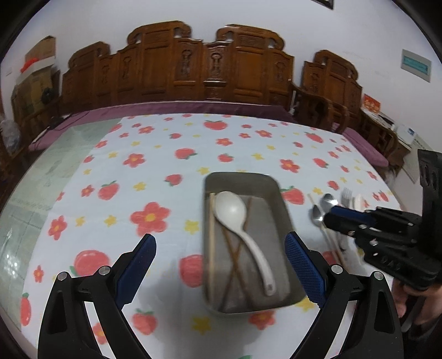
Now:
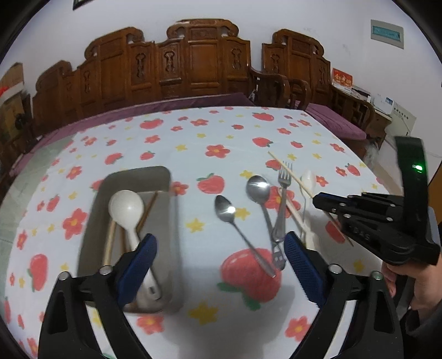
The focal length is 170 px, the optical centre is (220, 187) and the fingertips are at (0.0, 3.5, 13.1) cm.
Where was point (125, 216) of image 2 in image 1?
[230, 217]
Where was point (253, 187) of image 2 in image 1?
[327, 203]
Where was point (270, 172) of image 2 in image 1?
[333, 191]
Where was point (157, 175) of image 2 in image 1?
[261, 182]
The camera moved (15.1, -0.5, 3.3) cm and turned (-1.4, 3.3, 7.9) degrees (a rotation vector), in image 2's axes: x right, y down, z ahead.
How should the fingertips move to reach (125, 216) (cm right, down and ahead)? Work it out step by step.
In image 1: (230, 217)
Lens distortion: too large to triangulate
Estimated depth ≈ 22.7 cm
Right of the camera ≈ -14.4 cm
Down from the camera ≈ 4.3 cm
From the fingertips = (right, down, depth) - fingertips = (-14.4, 4.3, 22.7) - (0.0, 3.5, 13.1) = (-14.4, 0.8, 9.6) cm
Between the fingers? no
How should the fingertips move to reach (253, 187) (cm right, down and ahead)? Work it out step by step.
In image 1: (327, 203)
Lens distortion: too large to triangulate
Estimated depth ≈ 27.8 cm
Right of the camera = (x - centre x) · depth / focal length = (253 - 220) · 27.8 / 170 = 5.4 cm
Down from the camera = (y - centre y) · depth / focal length = (187 - 187) · 27.8 / 170 = 0.0 cm
From the fingertips = (right, down, depth) - fingertips = (5.4, 0.0, 27.8) - (0.0, 3.5, 13.1) = (5.4, -3.5, 14.7) cm
Between the fingers? no
